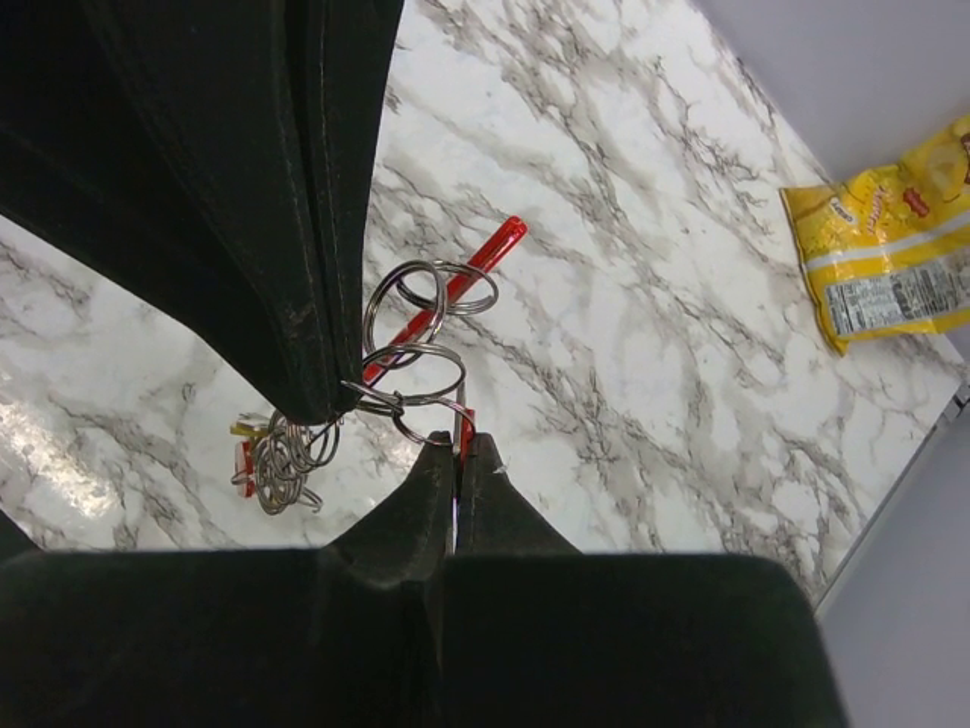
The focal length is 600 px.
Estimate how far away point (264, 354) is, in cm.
10.2
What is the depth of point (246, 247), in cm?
7.7
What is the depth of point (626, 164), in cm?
52.9
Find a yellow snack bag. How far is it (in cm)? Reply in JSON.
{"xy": [888, 251], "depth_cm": 54.9}
